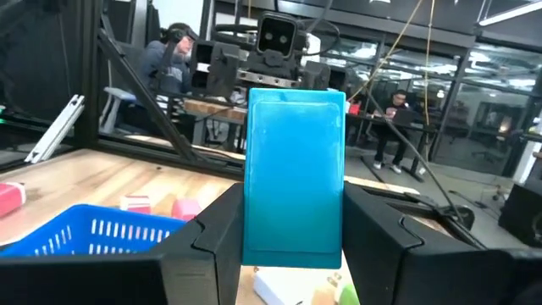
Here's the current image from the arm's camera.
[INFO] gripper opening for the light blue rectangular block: 3.4 centimeters
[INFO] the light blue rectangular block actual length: 6.1 centimeters
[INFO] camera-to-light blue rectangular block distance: 9.5 centimeters
